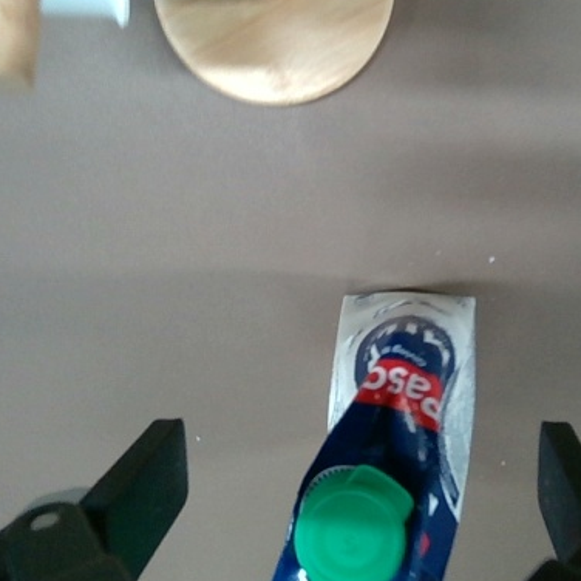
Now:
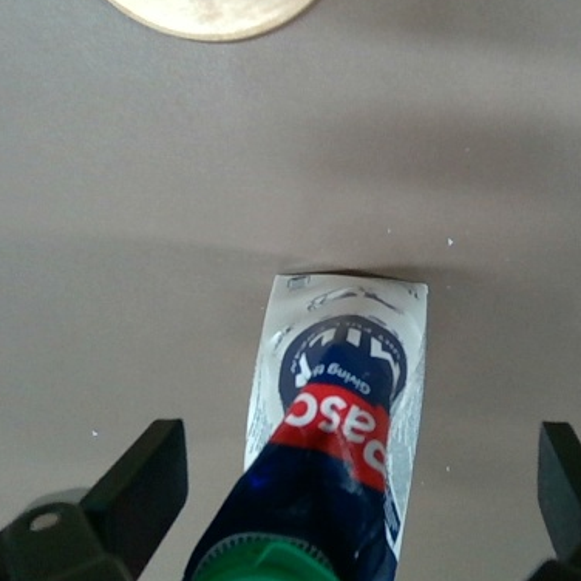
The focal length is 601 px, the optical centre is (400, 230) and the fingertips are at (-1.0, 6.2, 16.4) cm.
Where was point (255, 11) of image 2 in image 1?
[318, 79]
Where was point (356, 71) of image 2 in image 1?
[402, 120]
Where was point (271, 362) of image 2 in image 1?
[346, 359]
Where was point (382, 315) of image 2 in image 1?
[434, 317]
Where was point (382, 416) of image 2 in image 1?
[434, 382]
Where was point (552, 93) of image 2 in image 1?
[571, 126]
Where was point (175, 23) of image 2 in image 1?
[254, 94]
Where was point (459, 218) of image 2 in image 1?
[498, 238]
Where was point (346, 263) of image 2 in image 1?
[404, 282]
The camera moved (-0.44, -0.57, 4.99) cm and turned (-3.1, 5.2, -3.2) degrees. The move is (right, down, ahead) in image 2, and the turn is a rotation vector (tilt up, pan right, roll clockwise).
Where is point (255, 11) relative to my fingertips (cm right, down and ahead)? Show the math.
In image 1: (318, 79)
Lens distortion: small
With the camera's turn undone = (318, 79) rotated by (3.1, -5.2, 3.2) degrees = (270, 35)
Shift in y = 35 − 11 = 24 px
Pixels from centre = 35 − 230 = -195 px
Depth = (focal length × move down − pixels from centre × move ahead) ÷ shift = (601 × (-0.57) − (-195) × 4.99) ÷ 24 = (-342.57 − (-973.05)) ÷ 24 = 630.48 ÷ 24 = 26.3 cm
Right of the camera = (x − centre x) × depth ÷ focal length = (255 − 400) × 26.3 ÷ 601 = -6.3 cm
Down from the camera = (y − centre y) × depth ÷ focal length = (11 − 230) × 26.3 ÷ 601 = -9.6 cm
From the fingertips = (right, down, depth) − fingertips = (-6.3, -9.6, 26.3) − (-1.0, 6.2, 16.4) = (-5.3, -15.8, 9.9) cm
Between the fingers? no
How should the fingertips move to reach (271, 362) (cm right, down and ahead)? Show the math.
In image 1: (346, 359)
Lens distortion: small
With the camera's turn undone = (346, 359) rotated by (3.1, -5.2, 3.2) degrees = (285, 322)
Shift in y = 322 − 362 = -40 px
Pixels from centre = 322 − 230 = 92 px
Depth = (focal length × move down − pixels from centre × move ahead) ÷ shift = (601 × (-0.57) − 92 × 4.99) ÷ (-40) = (-342.57 − 459.08) ÷ (-40) = -801.65 ÷ (-40) = 20.0 cm
Right of the camera = (x − centre x) × depth ÷ focal length = (271 − 400) × 20.0 ÷ 601 = -4.3 cm
Down from the camera = (y − centre y) × depth ÷ focal length = (362 − 230) × 20.0 ÷ 601 = 4.4 cm
From the fingertips = (right, down, depth) − fingertips = (-4.3, 4.4, 20.0) − (-1.0, 6.2, 16.4) = (-3.3, -1.8, 3.6) cm
Between the fingers? no
